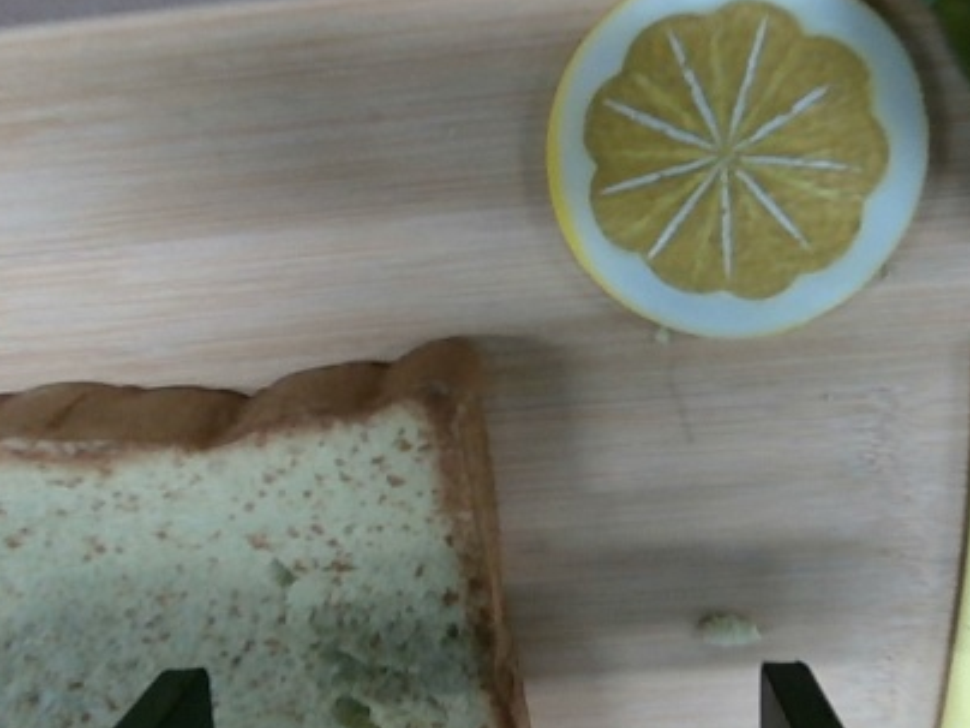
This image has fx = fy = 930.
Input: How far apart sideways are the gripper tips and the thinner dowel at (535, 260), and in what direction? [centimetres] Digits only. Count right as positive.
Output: No thinner dowel in this image
Input: Point to the lemon slice.
Output: (738, 145)
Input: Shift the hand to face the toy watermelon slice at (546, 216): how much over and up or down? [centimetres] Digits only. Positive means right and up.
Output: Not in frame
